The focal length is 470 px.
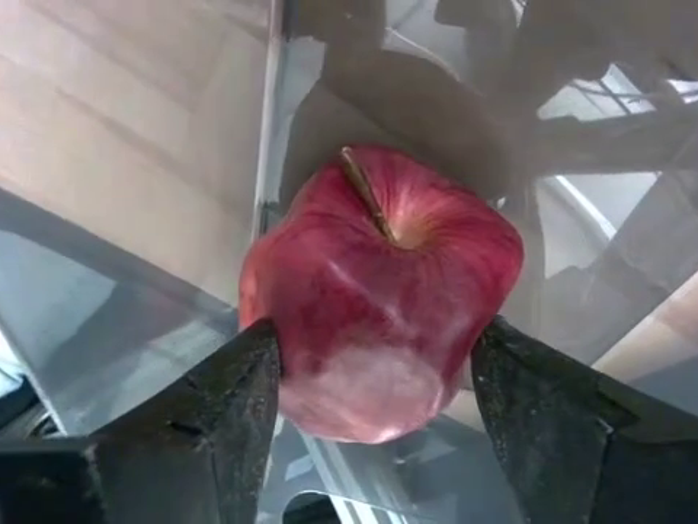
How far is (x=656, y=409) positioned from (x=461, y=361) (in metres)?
0.039

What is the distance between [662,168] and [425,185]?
57mm

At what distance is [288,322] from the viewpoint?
0.325 ft

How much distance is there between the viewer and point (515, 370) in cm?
8.4

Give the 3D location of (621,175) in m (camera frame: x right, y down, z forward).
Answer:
(0.065, -0.021, 0.113)

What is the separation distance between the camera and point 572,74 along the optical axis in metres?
0.100

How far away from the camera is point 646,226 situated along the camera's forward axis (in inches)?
4.73

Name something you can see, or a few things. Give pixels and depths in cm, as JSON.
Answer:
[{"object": "red apple", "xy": [377, 293], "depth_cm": 9.2}]

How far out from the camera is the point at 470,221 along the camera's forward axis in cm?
10.2

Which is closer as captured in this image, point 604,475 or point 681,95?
point 604,475

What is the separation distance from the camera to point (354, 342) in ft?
0.312

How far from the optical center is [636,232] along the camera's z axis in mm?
121

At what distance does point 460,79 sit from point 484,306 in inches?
1.97

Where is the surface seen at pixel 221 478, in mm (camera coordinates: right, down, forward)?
(-17, 29, 62)

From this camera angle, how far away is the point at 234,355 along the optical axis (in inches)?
3.15

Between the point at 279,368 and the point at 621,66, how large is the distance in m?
0.094

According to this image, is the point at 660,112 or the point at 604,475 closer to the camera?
the point at 604,475

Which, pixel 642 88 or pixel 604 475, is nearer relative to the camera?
pixel 604 475
